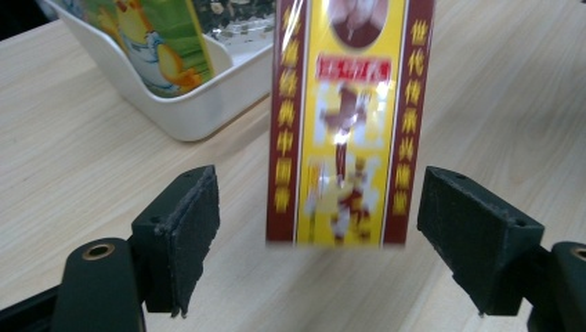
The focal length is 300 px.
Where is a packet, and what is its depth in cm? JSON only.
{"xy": [353, 44], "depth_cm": 11.3}
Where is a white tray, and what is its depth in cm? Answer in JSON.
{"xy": [190, 114], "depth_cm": 20.8}
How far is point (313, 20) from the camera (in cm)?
11.2
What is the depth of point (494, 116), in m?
0.243
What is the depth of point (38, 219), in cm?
20.4
